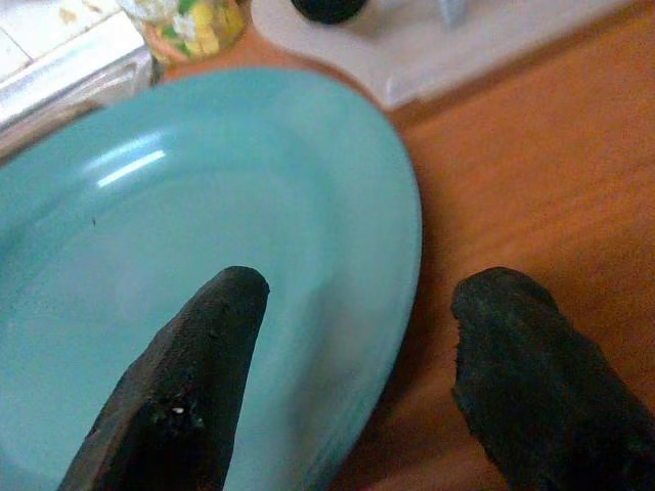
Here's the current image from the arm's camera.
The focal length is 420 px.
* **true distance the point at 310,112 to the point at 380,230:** 0.07 meters
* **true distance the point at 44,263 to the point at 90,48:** 0.31 meters
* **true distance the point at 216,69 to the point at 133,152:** 0.13 meters
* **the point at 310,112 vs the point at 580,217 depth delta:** 0.04 meters
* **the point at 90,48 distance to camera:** 0.40 meters
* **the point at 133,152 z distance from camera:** 0.22 meters
